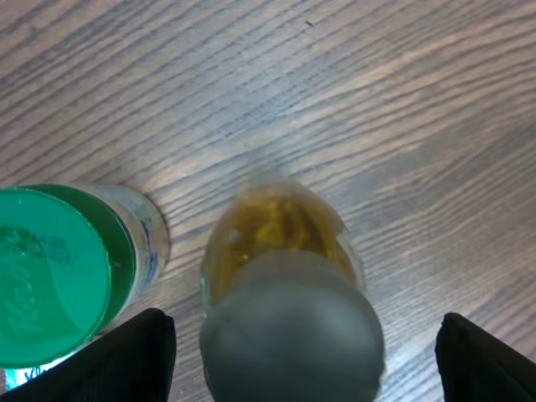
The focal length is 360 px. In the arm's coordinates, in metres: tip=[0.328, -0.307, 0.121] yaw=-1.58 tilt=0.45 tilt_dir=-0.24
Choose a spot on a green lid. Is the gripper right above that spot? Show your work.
Green lid: pixel (28, 258)
Going straight down, the gripper lands at: (276, 252)
Gap right in the picture ≈ -0.092 m
Gap up in the picture ≈ 0.012 m
Picture right, in the arm's axes = (cos(yaw), sin(yaw)) = (cos(-1.58), sin(-1.58)) = (-0.009, -1.000)
Picture up, in the arm's axes = (-sin(yaw), cos(yaw)) = (1.000, -0.009)
Move = gap right × picture right + gap up × picture up = -0.092 × (-0.009, -1.000) + 0.012 × (1.000, -0.009) = (0.013, 0.092) m
Goal = tip + move = (0.328, -0.307) + (0.013, 0.092) = (0.341, -0.215) m
Length of the move = √(0.013² + 0.092²) = 0.093 m
Lined up (within 0.02 m)? 0.093 ≥ 0.02, so no
